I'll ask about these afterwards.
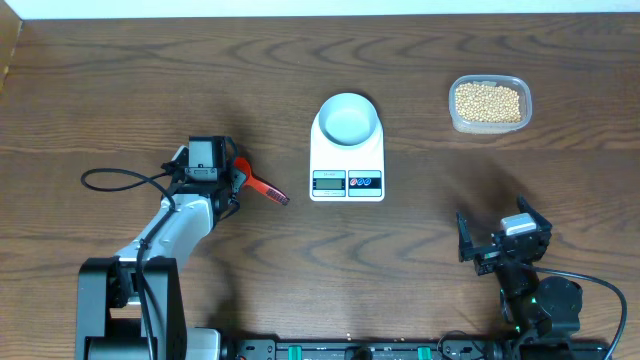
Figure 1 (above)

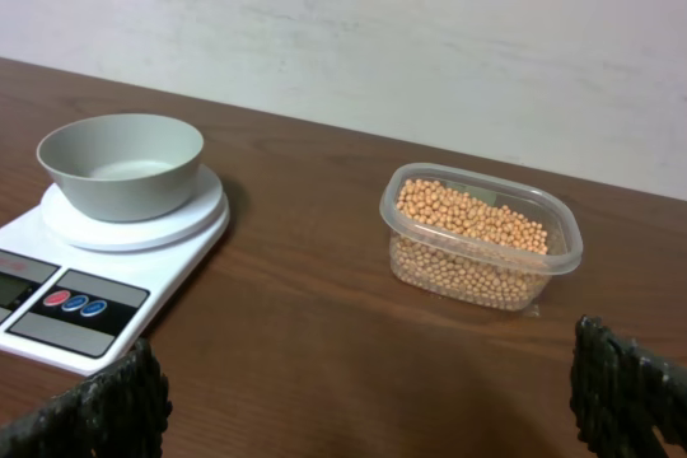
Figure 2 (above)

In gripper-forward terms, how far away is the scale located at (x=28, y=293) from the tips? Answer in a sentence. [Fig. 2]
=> It's 16.3 centimetres.
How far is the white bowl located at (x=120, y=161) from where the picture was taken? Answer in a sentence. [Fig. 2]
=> Its depth is about 38.1 centimetres.
